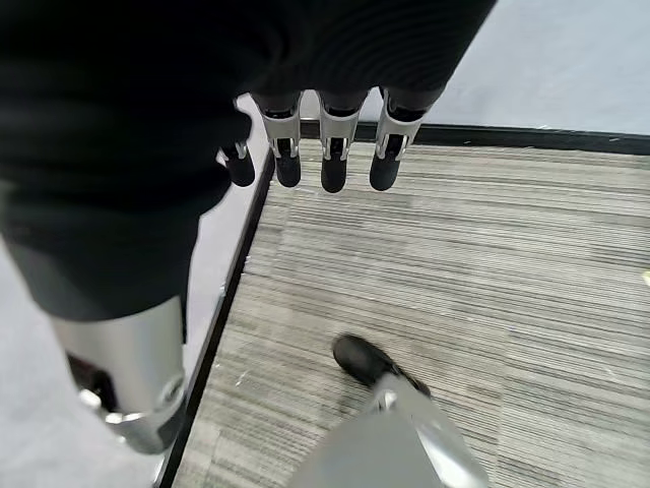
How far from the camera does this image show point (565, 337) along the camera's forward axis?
55.6 cm

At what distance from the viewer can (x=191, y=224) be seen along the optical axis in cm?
6.5

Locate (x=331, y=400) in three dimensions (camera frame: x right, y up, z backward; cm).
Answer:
(4.2, -26.6, -60.4)

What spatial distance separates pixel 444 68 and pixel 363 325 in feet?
1.941

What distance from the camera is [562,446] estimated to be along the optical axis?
0.501 meters

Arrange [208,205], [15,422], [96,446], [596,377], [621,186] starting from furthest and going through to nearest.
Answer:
[621,186] > [596,377] > [96,446] > [15,422] > [208,205]

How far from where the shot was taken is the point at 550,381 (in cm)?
53.6

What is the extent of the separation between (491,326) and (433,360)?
0.123 metres

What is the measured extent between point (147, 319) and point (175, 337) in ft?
0.043

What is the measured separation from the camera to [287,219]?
0.779 meters

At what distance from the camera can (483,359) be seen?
57.2 cm

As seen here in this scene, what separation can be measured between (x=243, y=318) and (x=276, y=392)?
0.562ft

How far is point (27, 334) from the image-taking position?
0.342 metres

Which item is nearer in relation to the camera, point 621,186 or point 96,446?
point 96,446

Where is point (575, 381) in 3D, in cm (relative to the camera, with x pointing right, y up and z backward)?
(44.2, -20.3, -52.8)

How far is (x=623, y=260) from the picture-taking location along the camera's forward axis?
22.73 inches

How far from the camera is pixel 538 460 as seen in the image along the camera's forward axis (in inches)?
19.76

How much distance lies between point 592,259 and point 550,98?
0.990ft

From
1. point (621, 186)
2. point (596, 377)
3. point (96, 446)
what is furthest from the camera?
point (621, 186)

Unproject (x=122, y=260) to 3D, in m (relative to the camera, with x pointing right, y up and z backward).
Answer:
(-0.032, 0.000, -0.054)

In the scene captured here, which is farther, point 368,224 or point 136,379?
point 368,224

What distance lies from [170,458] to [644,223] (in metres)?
0.998

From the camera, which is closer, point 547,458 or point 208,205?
point 208,205
